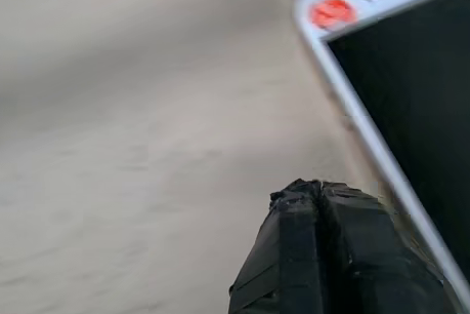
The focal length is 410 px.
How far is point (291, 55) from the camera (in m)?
0.12
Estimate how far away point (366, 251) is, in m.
0.06
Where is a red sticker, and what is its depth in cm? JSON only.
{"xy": [331, 11], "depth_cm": 12.5}
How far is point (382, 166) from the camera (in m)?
0.11
